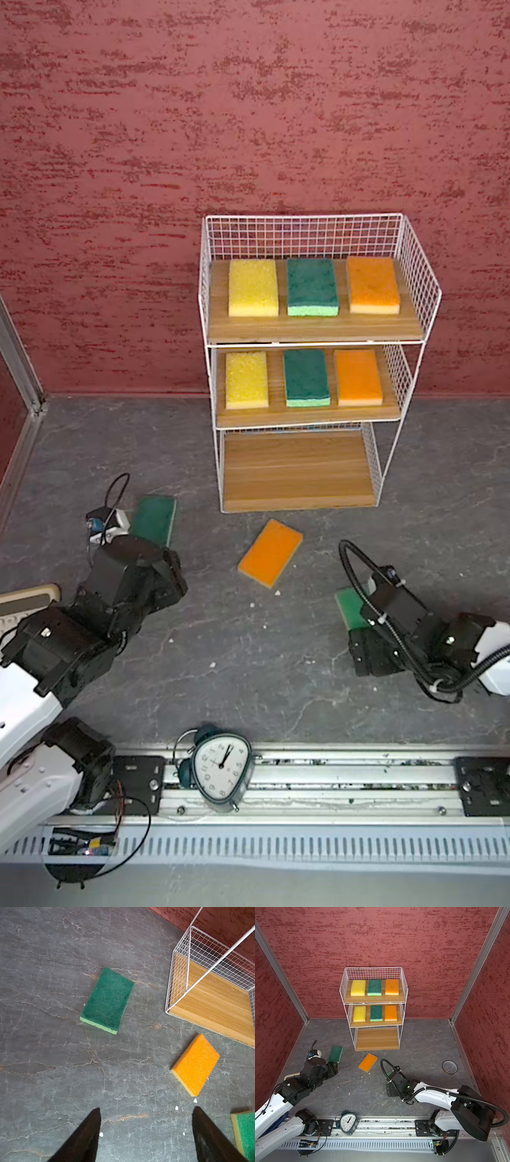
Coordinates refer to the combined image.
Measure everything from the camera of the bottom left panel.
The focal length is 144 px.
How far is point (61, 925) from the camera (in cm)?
30.9
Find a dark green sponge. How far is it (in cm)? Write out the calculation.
Pixel: (108, 1000)
Endpoints: (97, 1027), (119, 974)
Span in pixels = √((119 - 97)² + (1027 - 974)²) = 57 px
Physical span ≈ 11.7 cm
Depth = focal length · physical span / span in pixels = 144 · 11.7 / 57 = 29.6 cm
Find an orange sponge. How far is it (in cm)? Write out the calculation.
Pixel: (195, 1064)
Endpoints: (182, 1054), (209, 1075)
Span in pixels = √((209 - 182)² + (1075 - 1054)²) = 34 px
Physical span ≈ 7.6 cm
Depth = focal length · physical span / span in pixels = 144 · 7.6 / 34 = 32.2 cm
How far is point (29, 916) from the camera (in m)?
0.288
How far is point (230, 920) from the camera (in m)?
0.445
